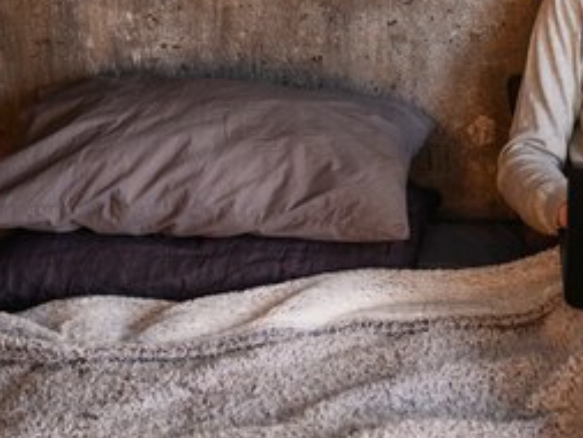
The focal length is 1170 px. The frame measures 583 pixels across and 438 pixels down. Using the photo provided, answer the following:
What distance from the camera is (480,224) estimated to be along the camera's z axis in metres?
2.31

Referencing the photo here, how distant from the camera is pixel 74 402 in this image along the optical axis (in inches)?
67.1

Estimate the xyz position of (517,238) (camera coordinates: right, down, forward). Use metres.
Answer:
(0.43, 0.04, 2.25)

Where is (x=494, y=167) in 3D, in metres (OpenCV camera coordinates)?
(0.41, -0.10, 2.38)

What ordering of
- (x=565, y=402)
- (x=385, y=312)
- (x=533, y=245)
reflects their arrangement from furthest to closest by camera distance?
(x=533, y=245), (x=385, y=312), (x=565, y=402)

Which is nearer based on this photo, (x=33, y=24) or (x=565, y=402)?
(x=565, y=402)

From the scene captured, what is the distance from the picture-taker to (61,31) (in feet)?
7.91

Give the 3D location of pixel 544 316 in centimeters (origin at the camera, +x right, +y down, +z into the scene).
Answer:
(38, 15, 174)

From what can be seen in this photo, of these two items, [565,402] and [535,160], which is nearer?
[565,402]

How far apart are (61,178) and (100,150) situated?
0.26 feet

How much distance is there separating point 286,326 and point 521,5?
84 cm

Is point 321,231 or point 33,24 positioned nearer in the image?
point 321,231

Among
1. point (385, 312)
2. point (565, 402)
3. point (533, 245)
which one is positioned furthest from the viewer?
point (533, 245)

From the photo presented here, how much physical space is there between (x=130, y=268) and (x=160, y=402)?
0.41m

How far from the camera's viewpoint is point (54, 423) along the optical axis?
165 centimetres

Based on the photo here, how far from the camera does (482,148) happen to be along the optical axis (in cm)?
237

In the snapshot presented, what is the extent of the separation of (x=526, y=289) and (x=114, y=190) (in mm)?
723

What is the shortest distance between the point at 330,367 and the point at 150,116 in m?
0.66

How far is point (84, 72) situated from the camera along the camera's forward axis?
244 cm

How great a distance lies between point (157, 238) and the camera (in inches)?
82.6

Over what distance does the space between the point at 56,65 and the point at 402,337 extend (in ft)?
3.42

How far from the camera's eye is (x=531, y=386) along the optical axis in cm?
157

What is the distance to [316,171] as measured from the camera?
205 centimetres
